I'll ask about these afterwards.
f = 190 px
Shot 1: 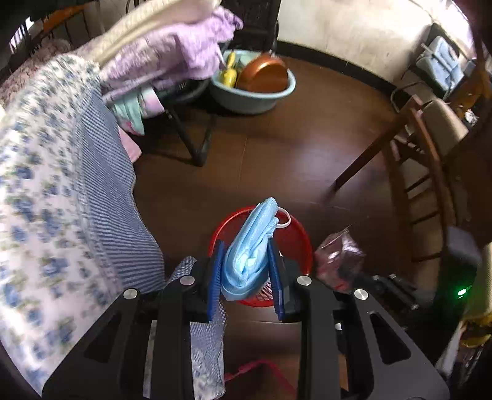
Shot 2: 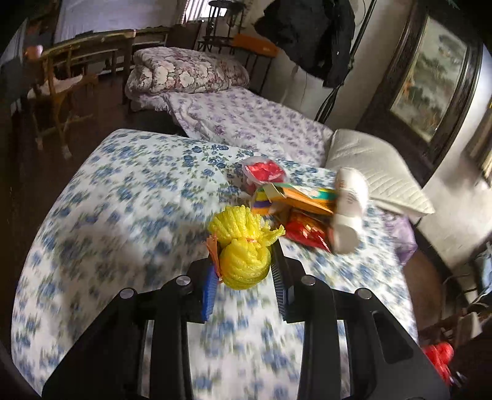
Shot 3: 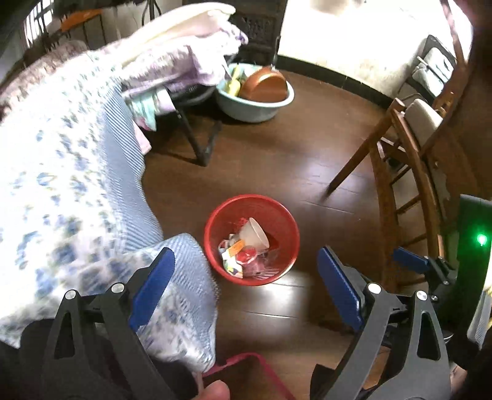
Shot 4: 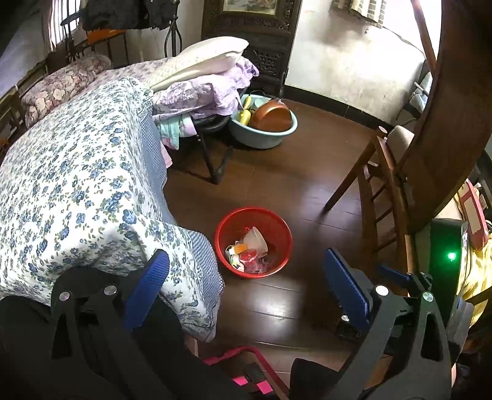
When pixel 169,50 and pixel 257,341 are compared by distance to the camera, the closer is pixel 257,341.
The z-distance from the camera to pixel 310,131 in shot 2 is 97.9 cm.
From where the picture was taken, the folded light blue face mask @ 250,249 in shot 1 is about 10.9 cm away.
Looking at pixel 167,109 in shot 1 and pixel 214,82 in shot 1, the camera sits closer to pixel 167,109 in shot 1.
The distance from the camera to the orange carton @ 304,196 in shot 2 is 16.7 cm.
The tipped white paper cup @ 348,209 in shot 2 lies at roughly 17.4 cm from the camera.
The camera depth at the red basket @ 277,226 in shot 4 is 55.0 cm.
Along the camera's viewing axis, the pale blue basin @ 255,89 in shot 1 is 61.7 cm out.
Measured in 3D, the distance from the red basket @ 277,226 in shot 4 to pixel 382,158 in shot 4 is 36.7 cm.
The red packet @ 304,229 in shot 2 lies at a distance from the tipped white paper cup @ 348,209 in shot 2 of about 5.1 cm.
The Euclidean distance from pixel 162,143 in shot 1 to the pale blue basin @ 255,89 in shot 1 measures 39.9 cm.
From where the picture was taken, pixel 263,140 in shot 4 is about 88.4 cm away.
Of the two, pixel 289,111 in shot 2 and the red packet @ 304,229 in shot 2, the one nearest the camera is the red packet @ 304,229 in shot 2.
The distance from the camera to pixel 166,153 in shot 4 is 63.7 cm.
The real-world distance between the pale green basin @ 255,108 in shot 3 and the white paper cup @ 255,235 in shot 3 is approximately 51.3 cm.
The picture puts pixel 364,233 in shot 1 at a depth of 59.5 cm.
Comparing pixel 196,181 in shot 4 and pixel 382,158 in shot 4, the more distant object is pixel 196,181 in shot 4.
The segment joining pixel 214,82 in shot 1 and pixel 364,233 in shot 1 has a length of 77.7 cm.
